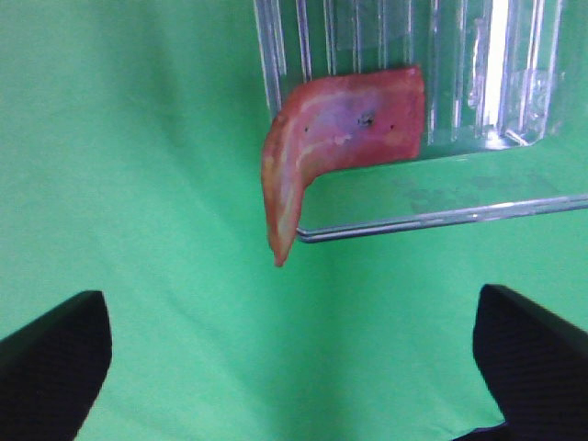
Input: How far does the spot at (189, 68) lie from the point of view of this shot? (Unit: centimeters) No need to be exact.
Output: 19 cm.
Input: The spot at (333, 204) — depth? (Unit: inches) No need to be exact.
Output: 8 in.
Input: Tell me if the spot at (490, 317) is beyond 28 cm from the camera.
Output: Nope.
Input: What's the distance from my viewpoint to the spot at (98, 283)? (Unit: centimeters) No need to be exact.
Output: 23 cm.
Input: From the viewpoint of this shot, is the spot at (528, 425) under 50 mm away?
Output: Nope.
